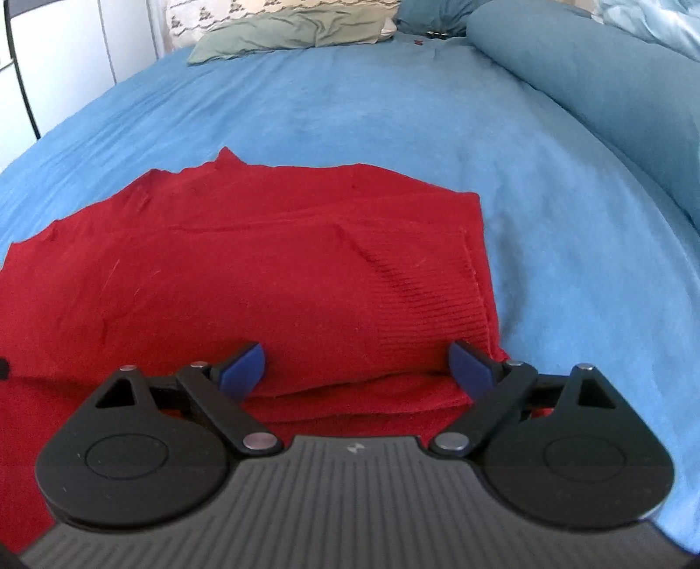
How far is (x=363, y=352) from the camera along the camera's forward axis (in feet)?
0.434

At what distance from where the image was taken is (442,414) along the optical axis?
0.130 metres

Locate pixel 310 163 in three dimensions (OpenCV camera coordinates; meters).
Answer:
(-0.045, -0.117, 0.299)

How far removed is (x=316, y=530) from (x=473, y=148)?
14.74 inches

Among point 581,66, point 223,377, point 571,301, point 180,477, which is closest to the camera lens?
point 180,477

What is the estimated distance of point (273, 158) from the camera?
30.8 cm

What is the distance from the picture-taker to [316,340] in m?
0.134

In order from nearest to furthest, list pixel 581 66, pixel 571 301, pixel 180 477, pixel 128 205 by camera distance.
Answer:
pixel 180 477
pixel 571 301
pixel 128 205
pixel 581 66

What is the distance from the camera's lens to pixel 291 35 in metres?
0.746

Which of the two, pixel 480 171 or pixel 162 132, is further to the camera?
pixel 162 132

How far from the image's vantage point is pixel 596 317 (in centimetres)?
16.9

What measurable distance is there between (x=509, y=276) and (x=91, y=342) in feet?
0.840

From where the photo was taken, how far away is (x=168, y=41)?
1.017 meters

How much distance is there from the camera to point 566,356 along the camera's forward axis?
152 millimetres

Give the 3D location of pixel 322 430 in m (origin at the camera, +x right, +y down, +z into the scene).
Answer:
(-0.015, 0.062, 0.128)

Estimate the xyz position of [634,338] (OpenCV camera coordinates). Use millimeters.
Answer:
(183, 36, 155)

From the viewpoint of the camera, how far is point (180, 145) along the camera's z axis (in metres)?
0.365

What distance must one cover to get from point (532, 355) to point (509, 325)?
0.072 ft

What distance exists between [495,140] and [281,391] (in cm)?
37.0

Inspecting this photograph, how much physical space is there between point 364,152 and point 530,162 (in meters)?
0.186

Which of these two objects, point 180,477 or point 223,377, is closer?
point 180,477

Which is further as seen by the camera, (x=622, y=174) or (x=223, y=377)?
(x=622, y=174)

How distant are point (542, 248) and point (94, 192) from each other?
0.480 metres
